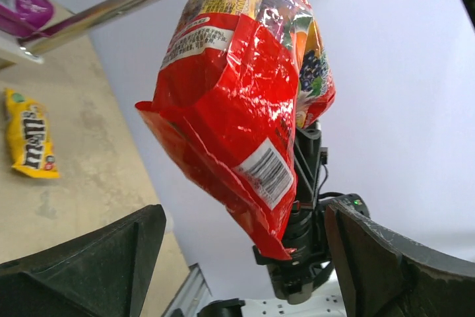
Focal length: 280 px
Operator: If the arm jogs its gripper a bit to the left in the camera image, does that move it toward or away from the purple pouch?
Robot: toward
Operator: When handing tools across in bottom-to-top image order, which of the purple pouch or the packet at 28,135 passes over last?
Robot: the purple pouch
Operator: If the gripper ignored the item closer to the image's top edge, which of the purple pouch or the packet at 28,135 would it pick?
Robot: the packet
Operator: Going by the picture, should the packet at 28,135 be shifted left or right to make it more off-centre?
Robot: left
